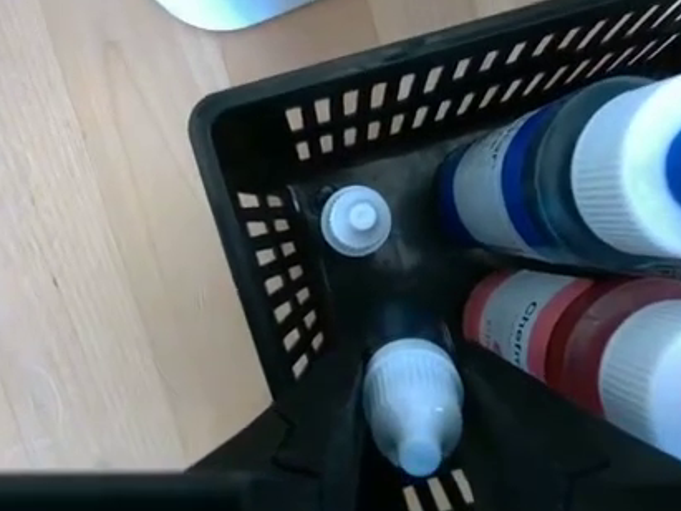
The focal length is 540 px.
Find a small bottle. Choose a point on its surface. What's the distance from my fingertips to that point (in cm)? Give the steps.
Where the fingertips would meet: at (414, 363), depth: about 10.9 cm
Small bottle: at (647, 170), depth: about 7.7 cm
Forward = object depth - fingertip depth = 7.7 - 10.9 = -3.2 cm
Right of the fingertips: about 3.0 cm
Down from the fingertips: about -3.3 cm
Total distance = sqrt(forward^2 + right^2 + down^2) = sqrt((-3.2)^2 + 3.0^2 + (-3.3)^2) = 5.5 cm
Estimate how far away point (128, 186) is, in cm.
16.4
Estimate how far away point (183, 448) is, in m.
0.171
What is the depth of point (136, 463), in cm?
17.0
